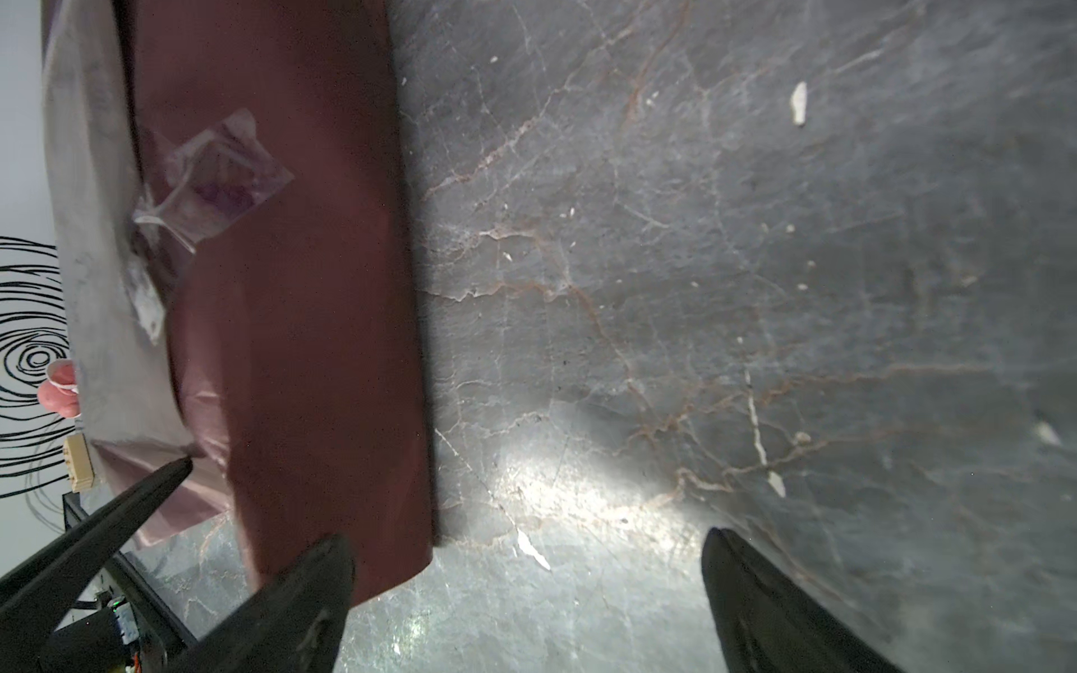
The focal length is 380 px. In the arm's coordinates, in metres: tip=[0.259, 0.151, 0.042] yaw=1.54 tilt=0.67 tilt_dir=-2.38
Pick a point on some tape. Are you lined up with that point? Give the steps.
Tape: at (215, 180)
Spot straight below the gripper: (584, 494)
Error right in the picture ≈ -0.081 m
Error up in the picture ≈ 0.090 m
Picture right, in the arm's axes = (cos(yaw), sin(yaw)) = (cos(1.54), sin(1.54)) = (0.031, 1.000)
Picture up, in the arm's axes = (-sin(yaw), cos(yaw)) = (-1.000, 0.031)
Move = error right * picture right + error up * picture up = -0.081 * (0.031, 1.000) + 0.090 * (-1.000, 0.031) = (-0.093, -0.078) m
Goal = tip + move = (0.259, 0.151) + (-0.093, -0.078) = (0.166, 0.073) m
Distance to move = sqrt((-0.093)^2 + (-0.078)^2) = 0.121 m
Lined up (within 0.02 m)? 0.121 >= 0.02, so no
